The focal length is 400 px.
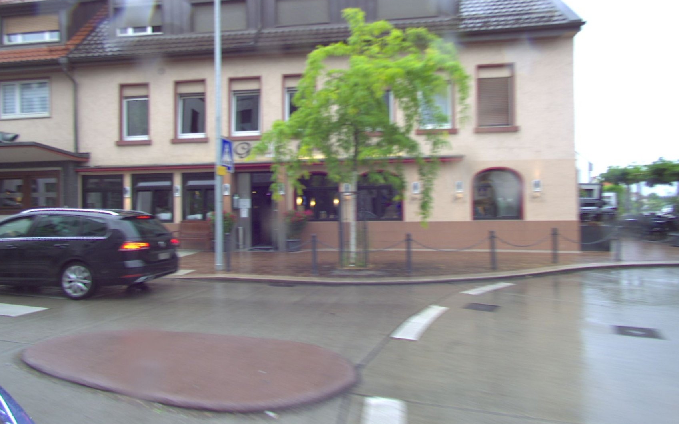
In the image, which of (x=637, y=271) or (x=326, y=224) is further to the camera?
(x=326, y=224)

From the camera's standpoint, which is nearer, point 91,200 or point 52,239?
point 52,239

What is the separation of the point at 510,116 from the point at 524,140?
82 centimetres

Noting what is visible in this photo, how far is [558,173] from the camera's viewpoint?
1242cm

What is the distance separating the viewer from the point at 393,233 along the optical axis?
501 inches

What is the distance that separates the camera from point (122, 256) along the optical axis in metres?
6.10

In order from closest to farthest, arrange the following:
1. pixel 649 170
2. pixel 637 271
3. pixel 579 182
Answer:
pixel 637 271 → pixel 579 182 → pixel 649 170

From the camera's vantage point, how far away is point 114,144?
43.4ft

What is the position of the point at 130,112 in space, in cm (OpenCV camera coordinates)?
(-735, -341, 1357)

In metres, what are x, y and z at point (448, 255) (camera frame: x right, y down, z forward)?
(2.94, 1.15, 11.02)

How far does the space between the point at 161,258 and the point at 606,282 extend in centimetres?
1229

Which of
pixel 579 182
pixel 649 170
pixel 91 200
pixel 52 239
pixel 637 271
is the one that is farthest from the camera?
pixel 649 170

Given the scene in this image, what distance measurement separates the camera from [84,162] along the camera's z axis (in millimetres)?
13346

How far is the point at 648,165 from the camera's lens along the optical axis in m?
16.6

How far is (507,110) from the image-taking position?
12.7m

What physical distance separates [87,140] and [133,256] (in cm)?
953

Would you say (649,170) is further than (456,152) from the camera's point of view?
Yes

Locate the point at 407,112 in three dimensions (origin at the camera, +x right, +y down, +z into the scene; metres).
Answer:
(1.71, -2.46, 10.21)

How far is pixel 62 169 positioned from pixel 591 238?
55.6ft

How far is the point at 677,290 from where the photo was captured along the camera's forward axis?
13.8 m

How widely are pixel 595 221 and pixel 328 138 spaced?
8.70m

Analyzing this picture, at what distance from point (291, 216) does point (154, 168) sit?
16.2 ft

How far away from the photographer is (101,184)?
14.4 m
